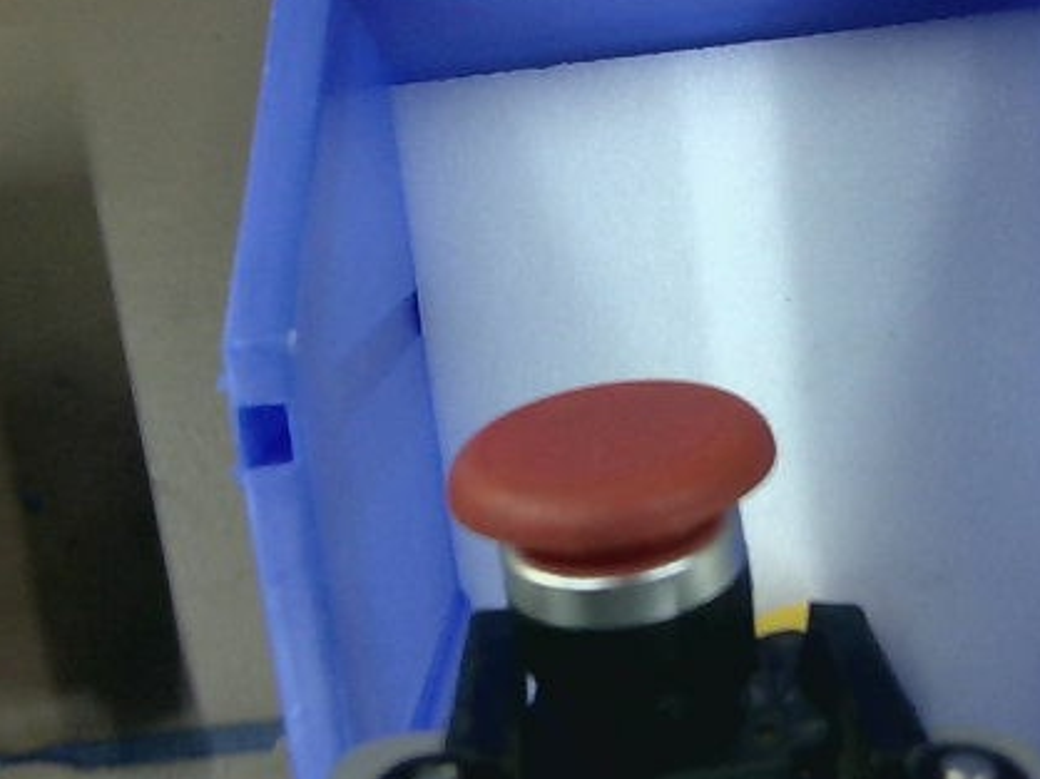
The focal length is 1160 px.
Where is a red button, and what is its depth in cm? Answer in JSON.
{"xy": [615, 471], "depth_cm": 14.4}
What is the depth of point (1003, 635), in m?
0.31
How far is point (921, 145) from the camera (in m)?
0.29
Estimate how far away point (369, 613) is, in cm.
22.4
